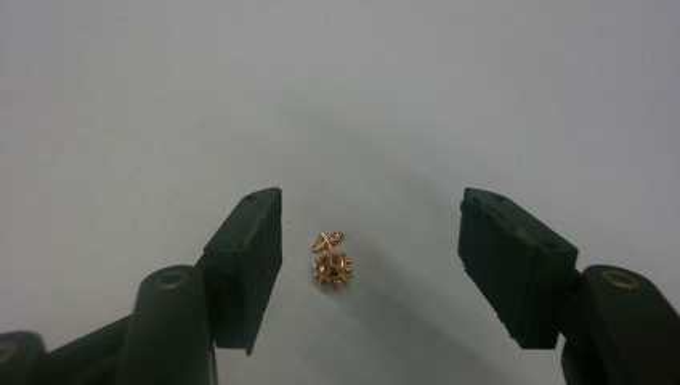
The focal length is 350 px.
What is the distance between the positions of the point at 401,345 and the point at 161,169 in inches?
4.78

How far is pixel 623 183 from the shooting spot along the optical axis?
149 millimetres

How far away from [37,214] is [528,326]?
0.179 metres

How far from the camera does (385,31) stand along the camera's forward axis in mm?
182

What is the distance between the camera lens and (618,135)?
15.8 cm

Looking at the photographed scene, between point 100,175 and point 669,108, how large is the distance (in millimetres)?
262

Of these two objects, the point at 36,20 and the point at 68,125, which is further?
the point at 36,20

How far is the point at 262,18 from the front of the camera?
0.610 feet

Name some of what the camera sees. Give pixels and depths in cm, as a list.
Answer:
- small gold earring (332,262): 13.3 cm

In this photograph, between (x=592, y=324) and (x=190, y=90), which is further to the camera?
(x=190, y=90)

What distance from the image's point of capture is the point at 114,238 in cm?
13.8

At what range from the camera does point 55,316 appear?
4.99 inches

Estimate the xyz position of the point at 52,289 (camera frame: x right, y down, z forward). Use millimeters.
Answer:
(-108, 37, 131)

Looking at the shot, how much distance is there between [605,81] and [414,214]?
0.121 metres

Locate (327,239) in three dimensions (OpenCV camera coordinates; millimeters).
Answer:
(-4, 19, 137)

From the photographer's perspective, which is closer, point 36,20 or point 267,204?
point 267,204

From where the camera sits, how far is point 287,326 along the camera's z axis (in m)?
0.126

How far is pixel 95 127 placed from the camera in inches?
6.24
